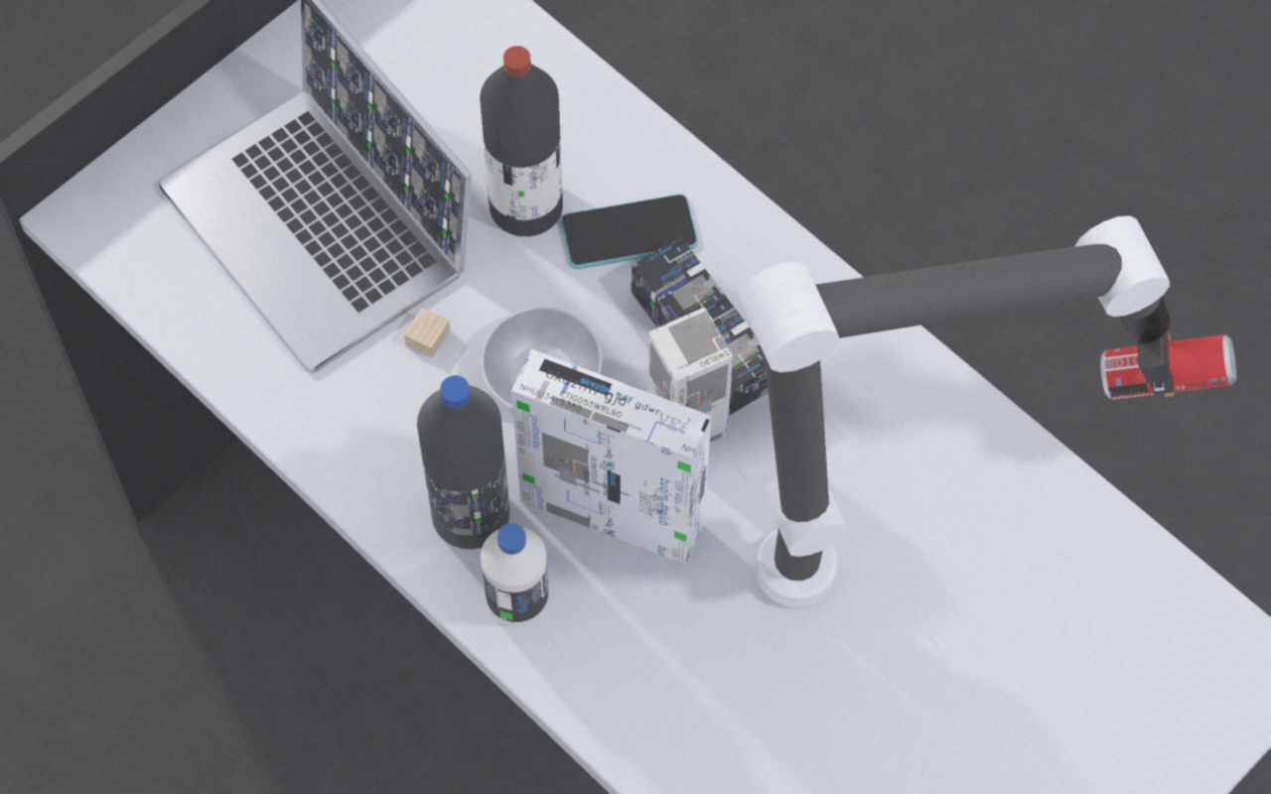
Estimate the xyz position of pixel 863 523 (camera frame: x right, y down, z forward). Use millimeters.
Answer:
(254, 141, 2856)

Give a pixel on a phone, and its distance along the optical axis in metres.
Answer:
(627, 230), 3.012 metres

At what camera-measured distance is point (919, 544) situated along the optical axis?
2.845m

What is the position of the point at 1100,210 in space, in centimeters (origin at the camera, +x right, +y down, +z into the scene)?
(73.7, -29.5, 405.8)

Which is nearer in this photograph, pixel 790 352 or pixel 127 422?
pixel 790 352

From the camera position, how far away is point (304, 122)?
307.0 centimetres

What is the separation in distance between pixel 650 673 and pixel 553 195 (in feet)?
1.891

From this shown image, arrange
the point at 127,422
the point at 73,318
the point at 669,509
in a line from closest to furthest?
the point at 669,509 → the point at 73,318 → the point at 127,422

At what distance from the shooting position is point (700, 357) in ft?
8.949

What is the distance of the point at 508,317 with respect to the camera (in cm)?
292.4

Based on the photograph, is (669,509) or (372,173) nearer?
(669,509)

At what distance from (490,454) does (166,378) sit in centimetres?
105.3

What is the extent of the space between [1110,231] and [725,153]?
5.509 feet

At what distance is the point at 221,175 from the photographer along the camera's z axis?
303.8 centimetres

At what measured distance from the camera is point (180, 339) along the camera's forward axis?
295.3 cm

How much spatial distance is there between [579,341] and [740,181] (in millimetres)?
297

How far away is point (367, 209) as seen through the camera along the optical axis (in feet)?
9.898

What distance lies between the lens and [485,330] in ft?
9.714
